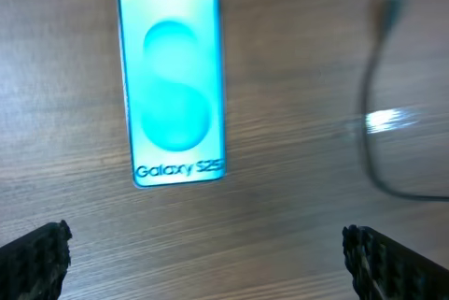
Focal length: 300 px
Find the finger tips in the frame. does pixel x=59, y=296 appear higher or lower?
lower
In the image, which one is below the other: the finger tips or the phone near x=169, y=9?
the finger tips
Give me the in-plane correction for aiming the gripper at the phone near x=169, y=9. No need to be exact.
3 centimeters to the left, 6 centimeters up
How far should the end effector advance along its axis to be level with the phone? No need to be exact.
16 centimeters
